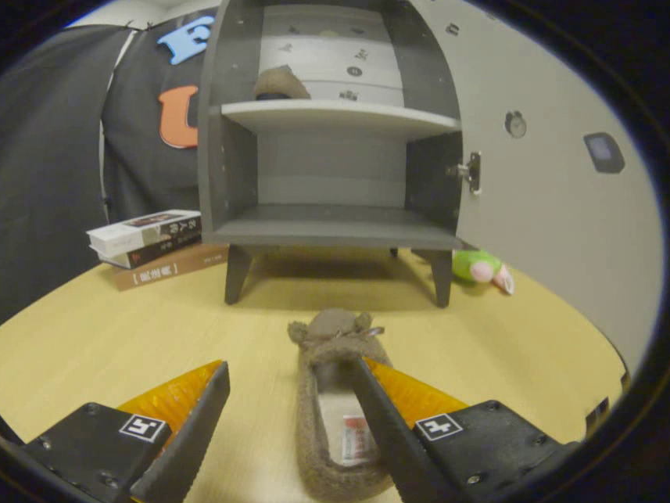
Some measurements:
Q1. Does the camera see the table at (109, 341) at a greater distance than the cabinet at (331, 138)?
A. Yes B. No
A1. B. No

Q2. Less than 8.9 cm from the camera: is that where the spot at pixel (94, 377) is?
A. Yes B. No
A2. B. No

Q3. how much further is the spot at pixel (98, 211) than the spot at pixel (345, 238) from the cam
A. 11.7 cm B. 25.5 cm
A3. B. 25.5 cm

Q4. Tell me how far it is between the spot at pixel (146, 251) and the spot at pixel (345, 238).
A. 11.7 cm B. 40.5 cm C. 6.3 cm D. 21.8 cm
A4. B. 40.5 cm

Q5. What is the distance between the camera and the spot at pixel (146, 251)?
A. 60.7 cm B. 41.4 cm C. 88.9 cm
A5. B. 41.4 cm

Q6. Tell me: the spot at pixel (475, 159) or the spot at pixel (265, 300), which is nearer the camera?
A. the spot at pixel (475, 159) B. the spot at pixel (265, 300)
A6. A. the spot at pixel (475, 159)

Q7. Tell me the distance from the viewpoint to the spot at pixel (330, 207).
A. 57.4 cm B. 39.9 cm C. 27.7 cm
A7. A. 57.4 cm

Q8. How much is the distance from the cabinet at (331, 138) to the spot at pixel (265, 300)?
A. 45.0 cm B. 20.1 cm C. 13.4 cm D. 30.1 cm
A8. A. 45.0 cm

